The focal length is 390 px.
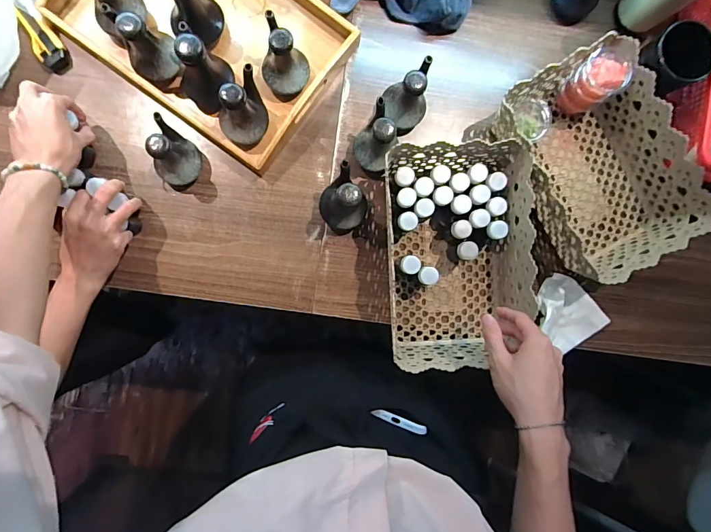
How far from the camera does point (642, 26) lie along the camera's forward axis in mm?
608

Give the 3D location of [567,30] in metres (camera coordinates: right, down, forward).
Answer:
(0.324, -0.361, 0.628)

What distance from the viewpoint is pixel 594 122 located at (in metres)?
0.623

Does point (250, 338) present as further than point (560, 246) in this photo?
Yes

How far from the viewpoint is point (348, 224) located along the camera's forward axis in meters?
0.564

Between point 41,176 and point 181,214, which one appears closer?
point 41,176

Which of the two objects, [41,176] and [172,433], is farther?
[172,433]

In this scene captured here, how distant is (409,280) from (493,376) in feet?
0.637

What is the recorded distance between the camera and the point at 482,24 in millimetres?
622

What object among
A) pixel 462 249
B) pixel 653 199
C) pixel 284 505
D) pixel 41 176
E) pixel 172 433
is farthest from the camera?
pixel 172 433

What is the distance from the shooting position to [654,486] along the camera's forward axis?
125.5 centimetres

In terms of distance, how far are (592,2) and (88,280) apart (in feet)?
2.663

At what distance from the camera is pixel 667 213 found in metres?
0.603

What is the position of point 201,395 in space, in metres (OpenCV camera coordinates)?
(-0.555, 0.466, 1.375)

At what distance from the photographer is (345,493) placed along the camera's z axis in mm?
319

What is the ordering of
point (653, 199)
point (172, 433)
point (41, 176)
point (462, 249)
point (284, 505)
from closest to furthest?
point (284, 505) → point (41, 176) → point (462, 249) → point (653, 199) → point (172, 433)

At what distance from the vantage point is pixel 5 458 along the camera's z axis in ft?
0.741

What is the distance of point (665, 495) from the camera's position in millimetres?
1222

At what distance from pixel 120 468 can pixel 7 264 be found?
1.290 meters

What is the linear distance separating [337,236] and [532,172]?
0.281 metres

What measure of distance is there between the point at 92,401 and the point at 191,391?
341 mm

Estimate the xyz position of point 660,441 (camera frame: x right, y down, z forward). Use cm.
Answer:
(89.3, 52.0, 119.9)

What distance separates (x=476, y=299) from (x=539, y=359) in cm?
19.0
